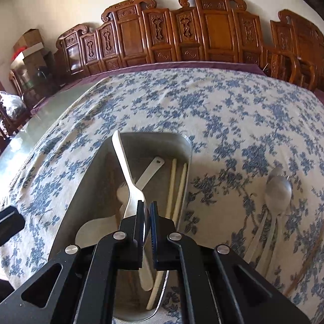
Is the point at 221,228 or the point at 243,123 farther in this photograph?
the point at 243,123

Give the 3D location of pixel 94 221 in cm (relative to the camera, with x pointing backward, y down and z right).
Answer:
(-16.0, 7.0, -8.0)

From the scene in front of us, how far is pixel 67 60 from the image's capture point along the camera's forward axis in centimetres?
119.9

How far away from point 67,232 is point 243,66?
1.234 m

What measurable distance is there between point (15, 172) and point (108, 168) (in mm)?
364

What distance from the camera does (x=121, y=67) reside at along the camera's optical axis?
117.0cm

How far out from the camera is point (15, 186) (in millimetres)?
260

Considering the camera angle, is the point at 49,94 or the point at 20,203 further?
the point at 49,94

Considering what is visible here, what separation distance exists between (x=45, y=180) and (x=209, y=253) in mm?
323

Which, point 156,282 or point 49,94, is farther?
point 49,94

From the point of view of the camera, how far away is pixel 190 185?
0.203 m

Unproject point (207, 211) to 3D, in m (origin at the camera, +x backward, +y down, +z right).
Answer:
(-0.175, 0.060, 0.057)

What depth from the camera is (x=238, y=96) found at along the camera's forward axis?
1.114ft

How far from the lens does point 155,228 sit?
8.7 cm

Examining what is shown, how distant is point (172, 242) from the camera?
0.074 m

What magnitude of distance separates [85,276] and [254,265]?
0.170 meters

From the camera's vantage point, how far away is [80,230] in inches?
5.71

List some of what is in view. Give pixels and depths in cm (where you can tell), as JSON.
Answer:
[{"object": "silver metal spoon", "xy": [278, 192], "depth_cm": 15.7}, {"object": "white plastic spoon", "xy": [123, 162]}, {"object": "flat white scoop", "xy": [150, 170], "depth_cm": 20.3}, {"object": "long grey metal tray", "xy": [187, 147], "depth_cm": 18.3}, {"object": "brown wooden chopstick", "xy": [314, 251]}]
